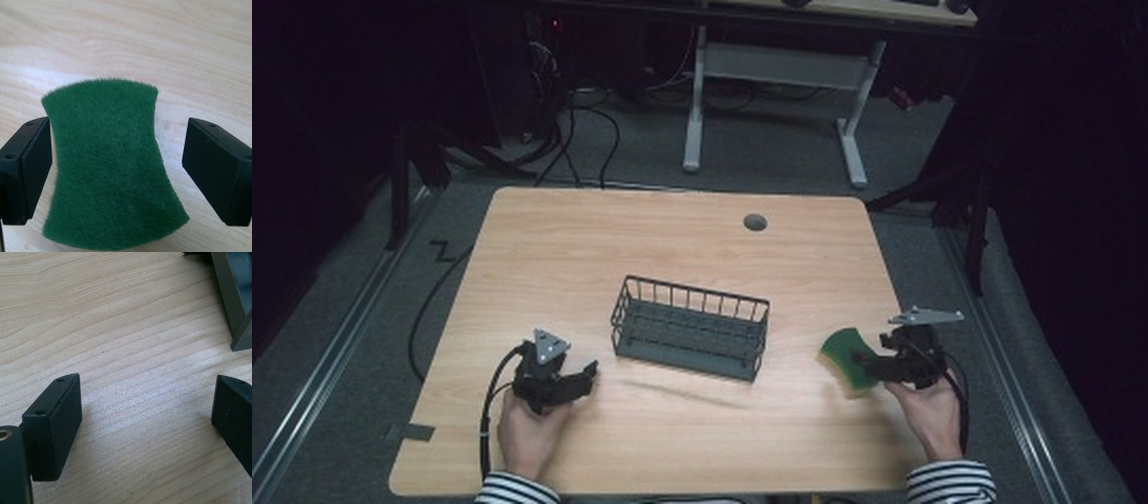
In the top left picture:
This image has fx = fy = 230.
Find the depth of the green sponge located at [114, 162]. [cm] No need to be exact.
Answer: 13
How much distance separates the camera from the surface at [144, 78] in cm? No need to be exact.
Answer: 19
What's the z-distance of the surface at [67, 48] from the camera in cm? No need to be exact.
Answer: 19
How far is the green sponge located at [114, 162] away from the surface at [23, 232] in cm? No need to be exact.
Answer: 7
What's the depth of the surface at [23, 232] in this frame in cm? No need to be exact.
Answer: 14
